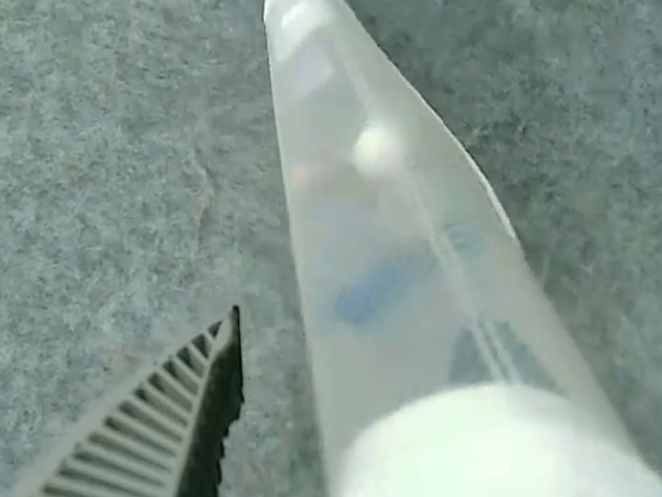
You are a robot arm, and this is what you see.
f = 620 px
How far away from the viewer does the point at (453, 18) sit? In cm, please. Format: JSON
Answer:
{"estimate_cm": 27.7}
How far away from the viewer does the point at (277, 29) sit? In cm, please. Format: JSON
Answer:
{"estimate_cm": 25.9}
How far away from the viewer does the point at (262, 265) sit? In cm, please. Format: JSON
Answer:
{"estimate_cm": 26.3}
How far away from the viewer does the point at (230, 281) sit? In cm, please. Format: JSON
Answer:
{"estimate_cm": 26.1}
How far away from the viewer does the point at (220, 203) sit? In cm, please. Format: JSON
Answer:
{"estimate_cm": 25.9}
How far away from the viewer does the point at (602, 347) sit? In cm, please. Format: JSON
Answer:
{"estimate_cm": 29.8}
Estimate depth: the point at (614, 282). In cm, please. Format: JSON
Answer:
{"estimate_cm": 29.8}
